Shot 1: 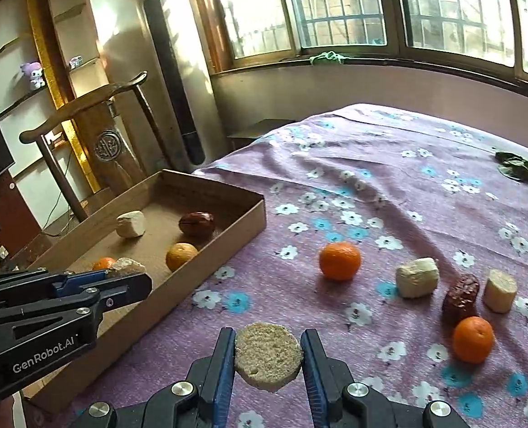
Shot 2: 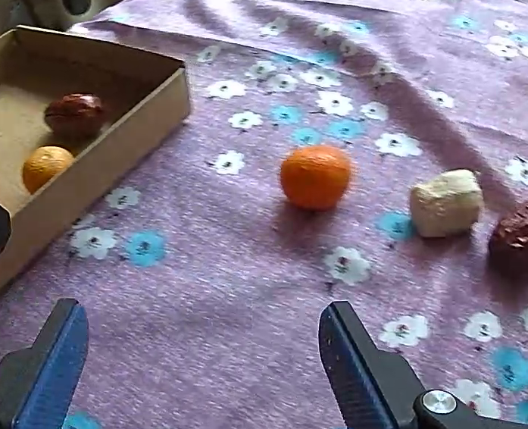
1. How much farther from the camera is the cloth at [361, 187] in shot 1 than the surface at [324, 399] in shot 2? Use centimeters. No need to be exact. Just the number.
16
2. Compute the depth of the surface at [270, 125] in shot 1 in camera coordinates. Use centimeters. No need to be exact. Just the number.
172
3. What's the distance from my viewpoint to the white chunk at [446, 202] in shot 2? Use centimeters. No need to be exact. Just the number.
21
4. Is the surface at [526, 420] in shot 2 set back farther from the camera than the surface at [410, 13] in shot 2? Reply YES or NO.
NO
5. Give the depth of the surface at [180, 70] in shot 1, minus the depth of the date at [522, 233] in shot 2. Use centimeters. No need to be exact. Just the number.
145
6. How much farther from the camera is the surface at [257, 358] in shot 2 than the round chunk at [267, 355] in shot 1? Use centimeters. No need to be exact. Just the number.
9
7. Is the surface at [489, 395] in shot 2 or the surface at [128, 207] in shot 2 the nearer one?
surface at [489, 395] in shot 2
